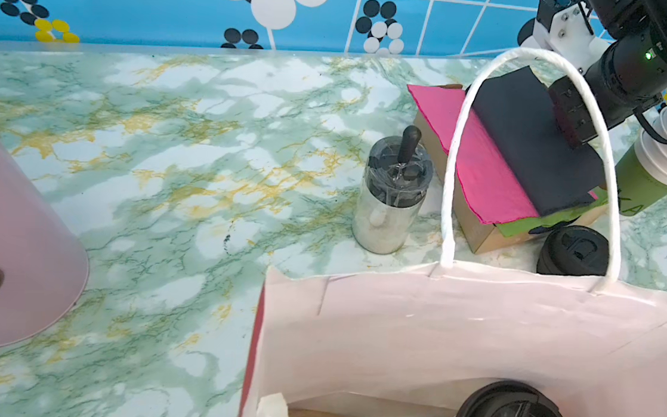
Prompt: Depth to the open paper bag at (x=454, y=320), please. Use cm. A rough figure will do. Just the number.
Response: 17

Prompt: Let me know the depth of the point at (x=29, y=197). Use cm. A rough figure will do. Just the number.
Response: 33

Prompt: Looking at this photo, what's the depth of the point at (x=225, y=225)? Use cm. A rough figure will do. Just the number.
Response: 44

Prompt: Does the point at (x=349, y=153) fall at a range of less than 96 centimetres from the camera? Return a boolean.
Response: true

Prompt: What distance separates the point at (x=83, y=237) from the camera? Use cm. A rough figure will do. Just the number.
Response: 42

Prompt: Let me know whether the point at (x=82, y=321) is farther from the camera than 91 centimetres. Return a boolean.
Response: false

